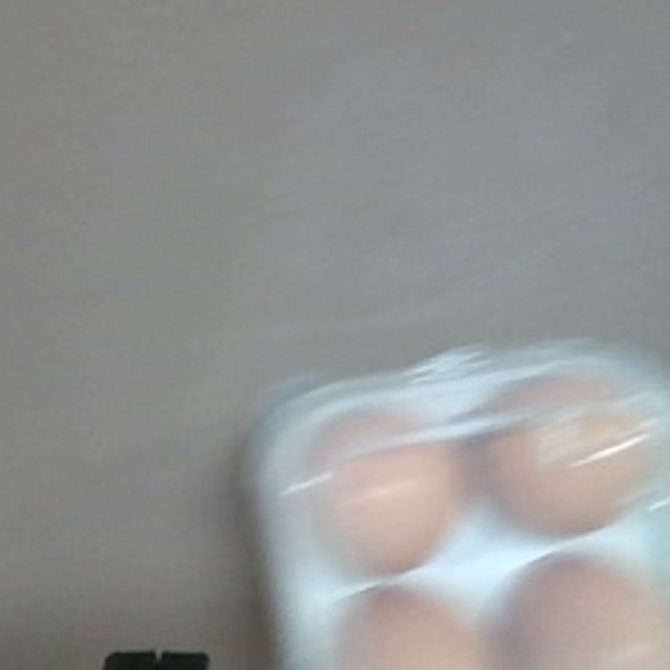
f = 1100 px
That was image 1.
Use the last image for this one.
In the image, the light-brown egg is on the right.
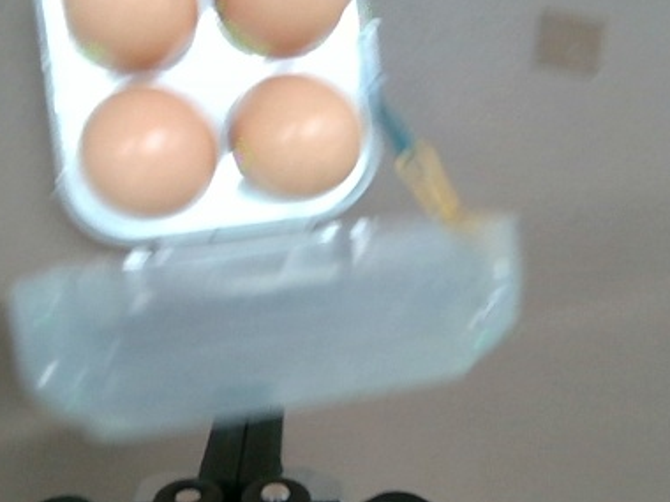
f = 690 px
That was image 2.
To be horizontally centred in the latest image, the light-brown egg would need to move right.
